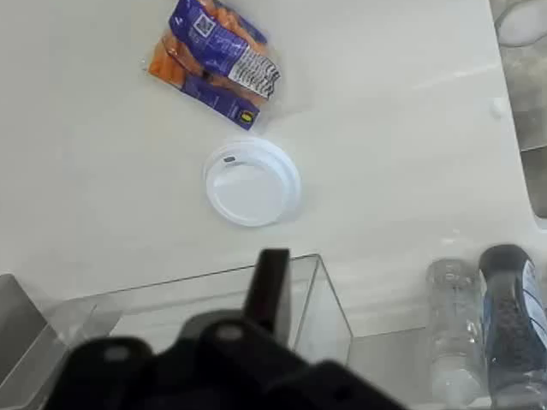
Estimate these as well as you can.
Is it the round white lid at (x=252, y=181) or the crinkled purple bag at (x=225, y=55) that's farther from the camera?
The round white lid is farther.
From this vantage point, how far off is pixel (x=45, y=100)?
58.9 centimetres.
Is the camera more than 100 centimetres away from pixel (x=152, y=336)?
No
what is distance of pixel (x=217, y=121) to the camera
Depth: 55.9 centimetres.
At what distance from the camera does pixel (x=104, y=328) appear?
It's about 71.5 centimetres away.
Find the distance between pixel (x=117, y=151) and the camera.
It's roughly 60.2 centimetres from the lens.
